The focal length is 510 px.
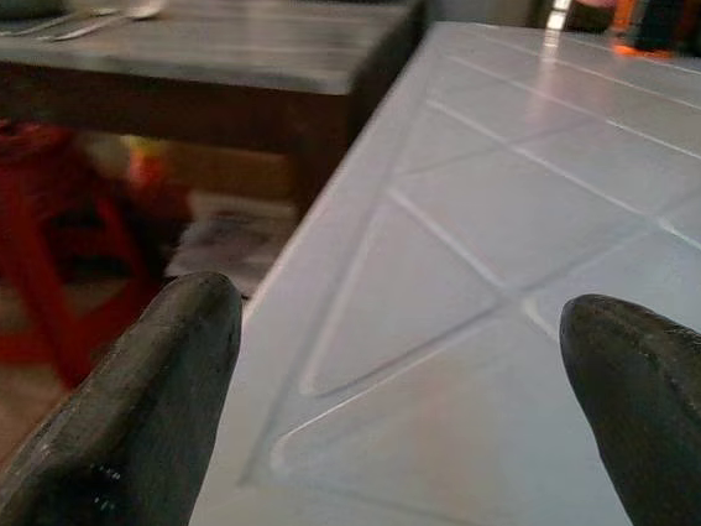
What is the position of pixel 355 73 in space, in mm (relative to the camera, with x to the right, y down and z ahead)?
(5, -178, 476)

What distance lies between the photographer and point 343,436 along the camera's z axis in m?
0.14

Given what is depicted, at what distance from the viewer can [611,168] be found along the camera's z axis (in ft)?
1.00

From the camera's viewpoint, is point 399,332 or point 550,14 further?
point 550,14

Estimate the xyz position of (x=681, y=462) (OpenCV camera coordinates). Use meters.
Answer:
(0.043, 0.026, 0.063)

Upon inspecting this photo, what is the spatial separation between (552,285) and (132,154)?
118.6 centimetres

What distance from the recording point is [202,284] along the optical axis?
91mm

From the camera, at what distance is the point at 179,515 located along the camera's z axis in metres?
0.07

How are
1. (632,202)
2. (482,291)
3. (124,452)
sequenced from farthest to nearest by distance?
(632,202) → (482,291) → (124,452)

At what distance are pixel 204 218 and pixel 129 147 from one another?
0.28 meters

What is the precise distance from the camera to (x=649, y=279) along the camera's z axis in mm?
211

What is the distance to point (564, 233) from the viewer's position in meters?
0.24

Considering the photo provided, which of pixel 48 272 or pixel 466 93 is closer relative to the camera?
pixel 466 93

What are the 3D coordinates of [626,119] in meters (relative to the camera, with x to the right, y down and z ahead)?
(0.216, -0.112, 0.384)

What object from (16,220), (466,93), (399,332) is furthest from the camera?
(16,220)

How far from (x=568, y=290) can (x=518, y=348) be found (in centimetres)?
4.5

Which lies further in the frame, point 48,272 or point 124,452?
point 48,272

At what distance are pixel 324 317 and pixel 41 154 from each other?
91.8cm

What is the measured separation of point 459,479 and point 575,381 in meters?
0.05

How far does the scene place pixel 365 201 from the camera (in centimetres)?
26.1

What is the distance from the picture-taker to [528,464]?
13.6 cm

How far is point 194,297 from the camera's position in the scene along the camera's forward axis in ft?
0.28
